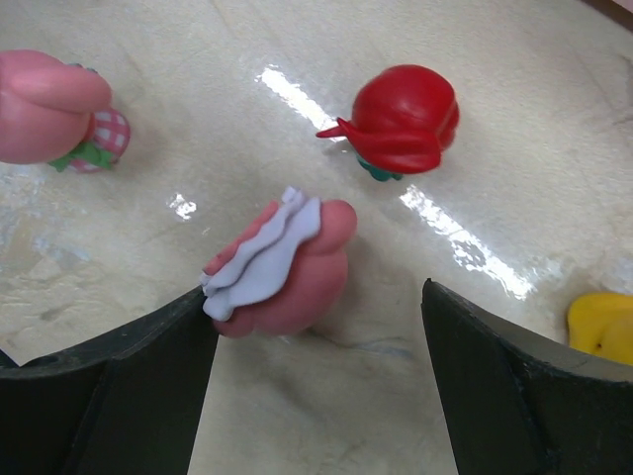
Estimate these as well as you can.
farther of the spot at pixel <120, 83> and the spot at pixel <144, 332>: The spot at pixel <120, 83>
viewer distance to the spot at pixel <243, 93>: 166 millimetres
the spot at pixel <62, 357> range from camera: 76 millimetres
